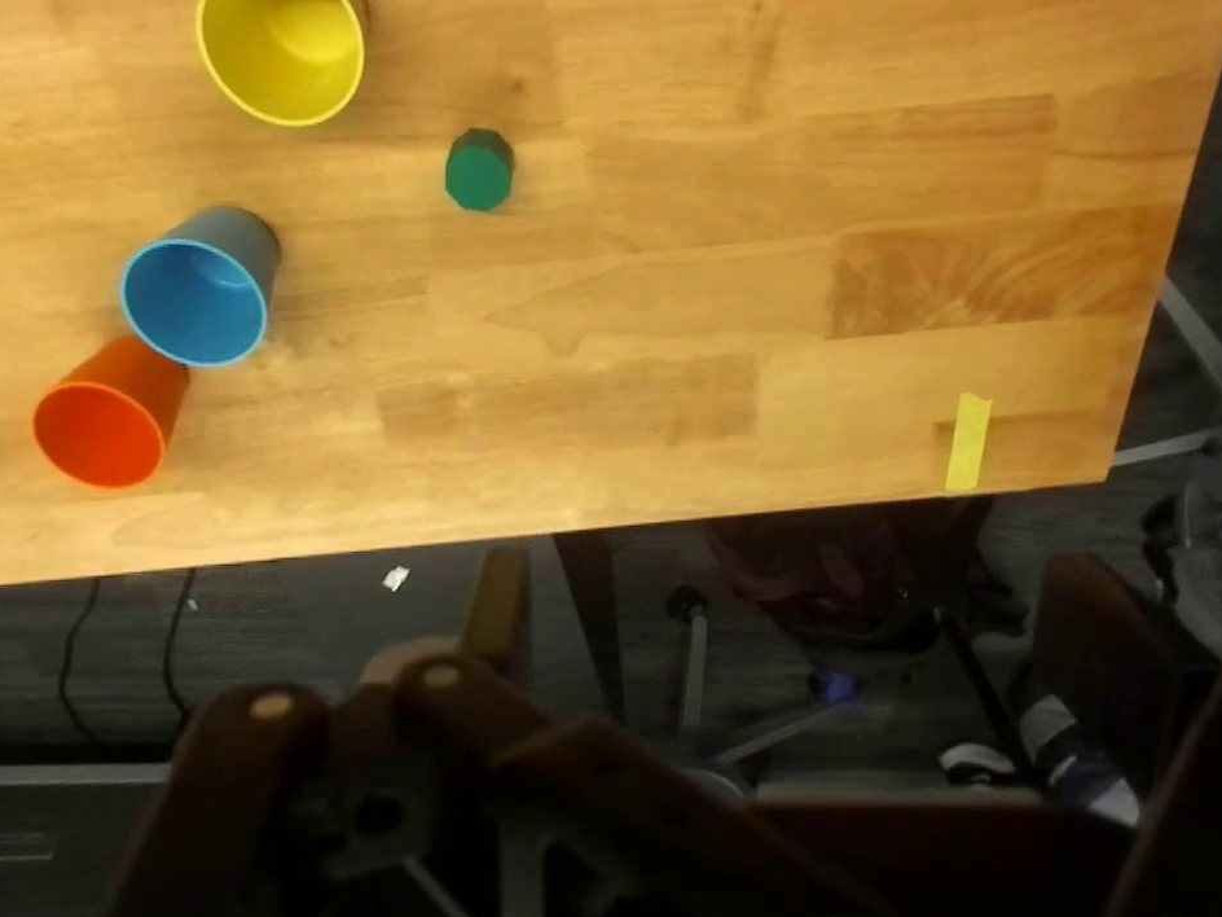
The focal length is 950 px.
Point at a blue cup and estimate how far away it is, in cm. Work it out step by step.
Location: (198, 280)
Opposite edges: (183, 363), (212, 208)
Size in pixels = sqrt((212 - 183)**2 + (363 - 208)**2) = 158 px
True size ~ 9.1 cm
Distance from the camera = focal length * true size / size in pixels = 950 * 9.1 / 158 = 54.7 cm
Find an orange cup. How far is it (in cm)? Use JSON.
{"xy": [106, 412], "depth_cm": 61.0}
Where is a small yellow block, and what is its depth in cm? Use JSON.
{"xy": [975, 406], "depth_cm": 68.6}
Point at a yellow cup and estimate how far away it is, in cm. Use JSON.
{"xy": [284, 47], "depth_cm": 51.9}
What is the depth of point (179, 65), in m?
0.530
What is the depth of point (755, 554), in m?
1.344
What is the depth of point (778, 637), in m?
1.771
